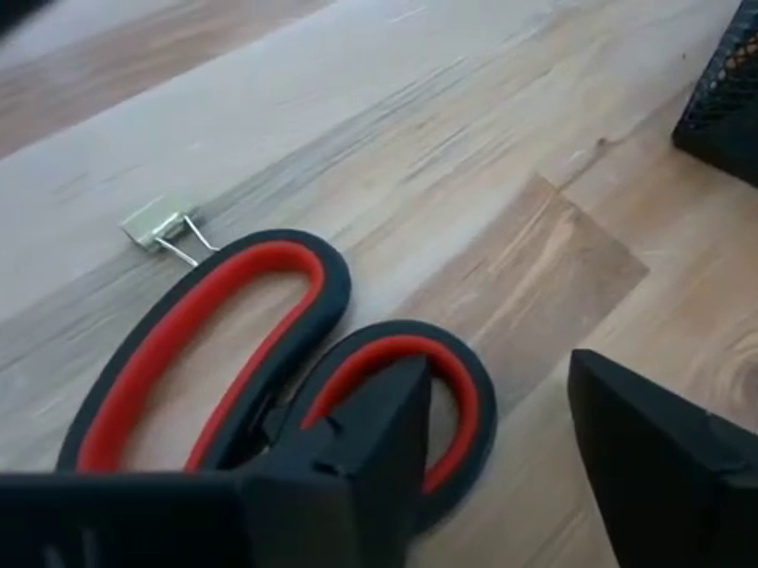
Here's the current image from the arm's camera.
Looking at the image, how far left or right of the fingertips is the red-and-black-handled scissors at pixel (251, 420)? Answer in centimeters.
4.4 cm left
